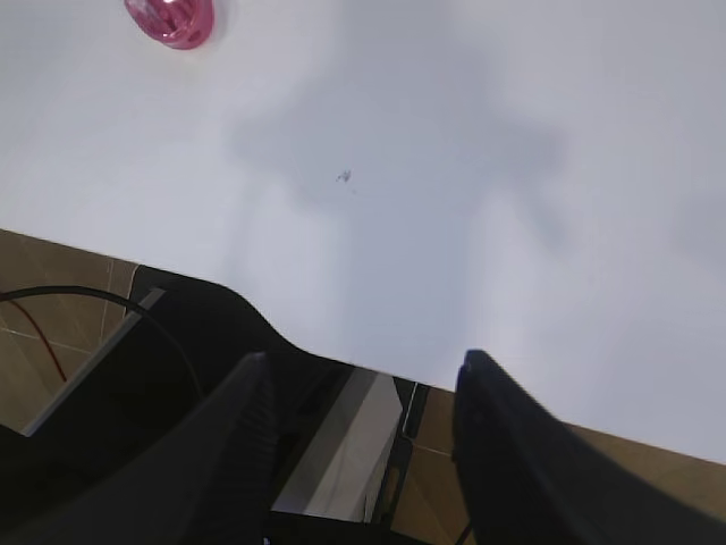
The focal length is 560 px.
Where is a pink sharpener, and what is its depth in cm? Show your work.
Position in the image: (171, 19)
Endpoints: (137, 24), (213, 24)
Span in pixels = 213 - 137 = 76 px
Actual span ≈ 3.7 cm
Depth = focal length × actual span / span in pixels = 560 × 3.7 / 76 = 27.3 cm
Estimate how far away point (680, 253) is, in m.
0.268
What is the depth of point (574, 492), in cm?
7.0
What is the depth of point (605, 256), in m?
0.274
